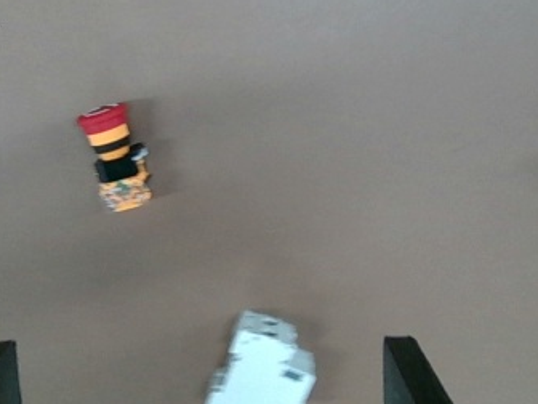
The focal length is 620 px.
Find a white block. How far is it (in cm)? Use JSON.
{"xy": [263, 371], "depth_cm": 47.0}
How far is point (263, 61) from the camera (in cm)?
46.7
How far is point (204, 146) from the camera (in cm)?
48.1
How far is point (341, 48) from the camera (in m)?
0.46
